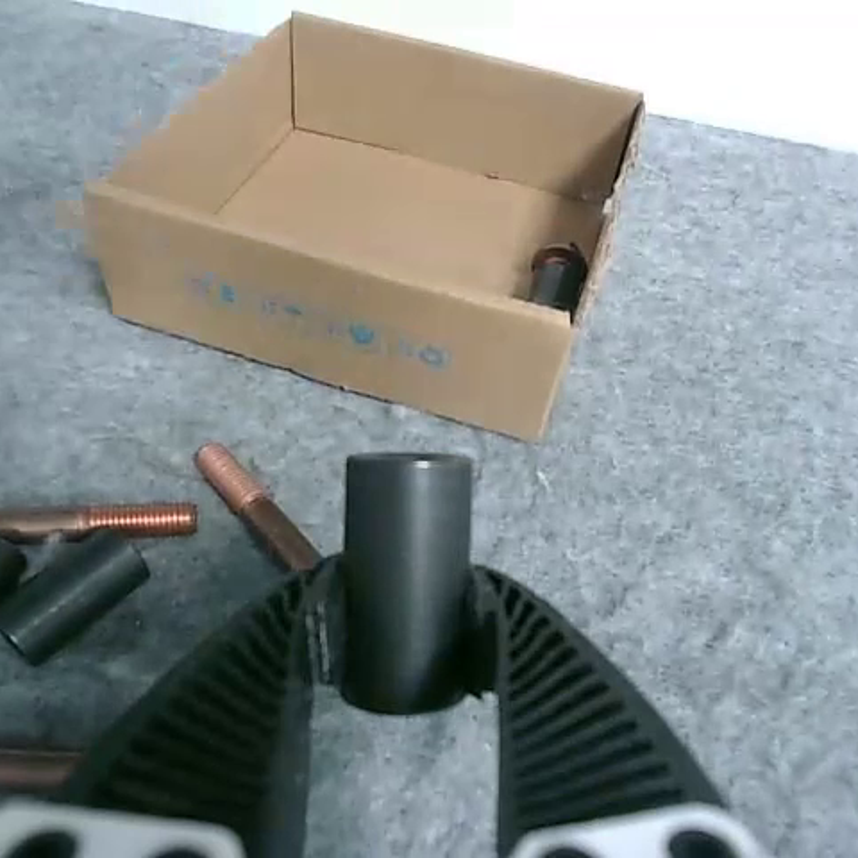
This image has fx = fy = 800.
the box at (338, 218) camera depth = 32.5 cm
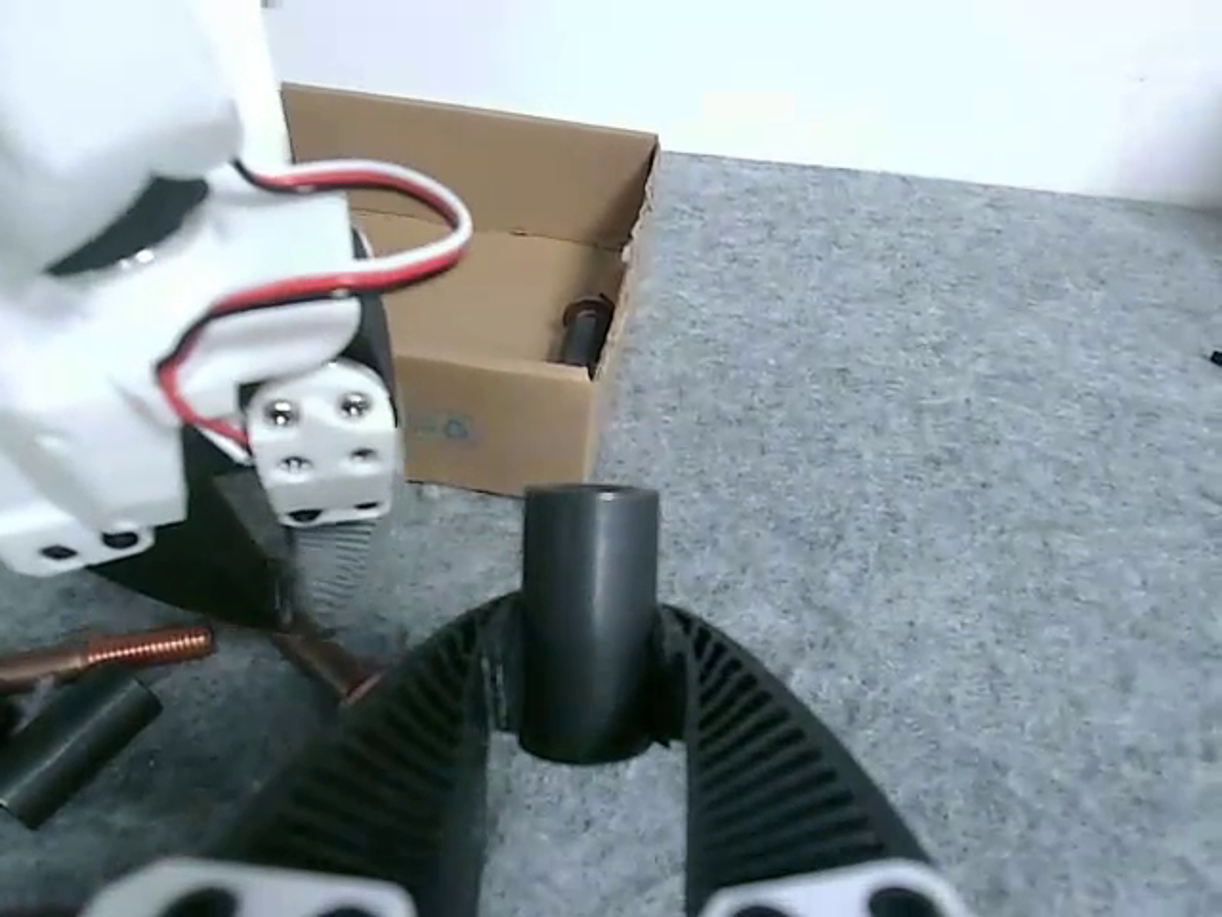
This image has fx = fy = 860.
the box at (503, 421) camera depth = 24.0 cm
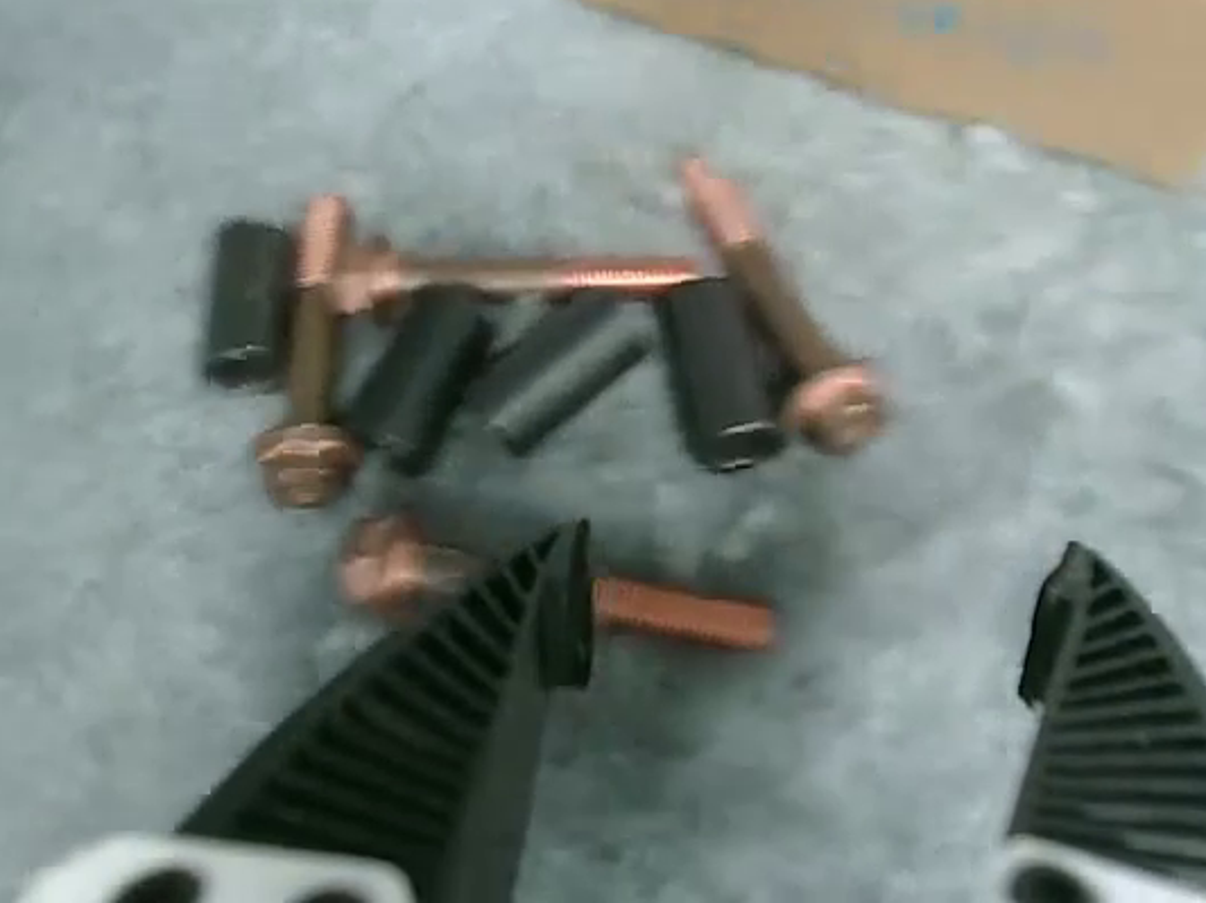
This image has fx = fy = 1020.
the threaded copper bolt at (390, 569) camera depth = 17.6 cm
